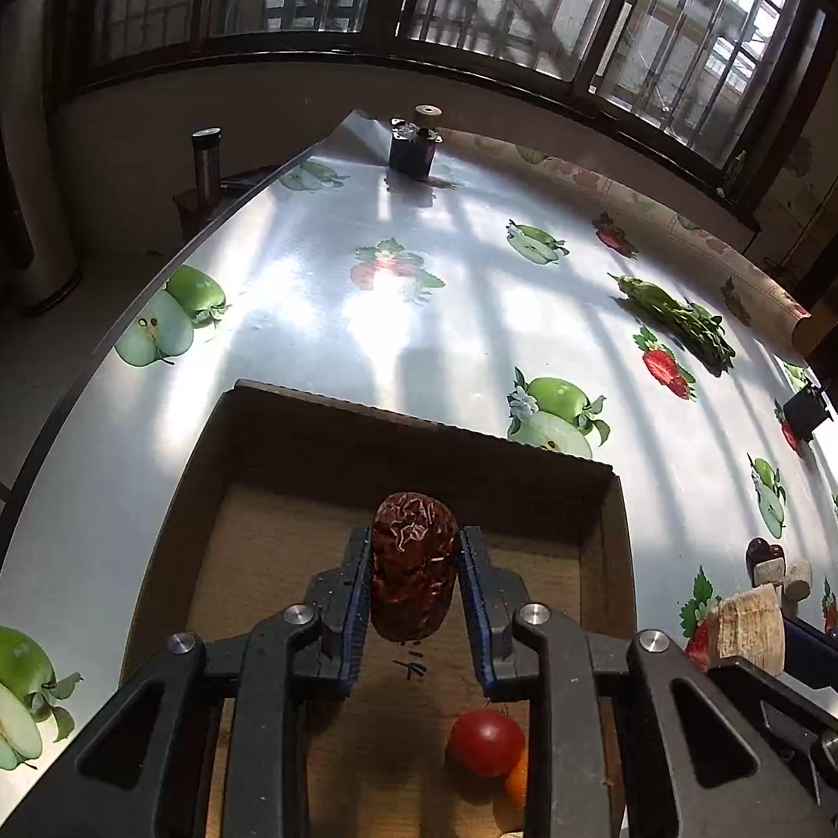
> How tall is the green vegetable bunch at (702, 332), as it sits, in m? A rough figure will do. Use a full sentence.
The green vegetable bunch at (702, 332) rises 0.03 m from the table.
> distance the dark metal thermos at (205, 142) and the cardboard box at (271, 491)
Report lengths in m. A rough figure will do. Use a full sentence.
The dark metal thermos at (205, 142) and the cardboard box at (271, 491) sit about 0.95 m from each other.
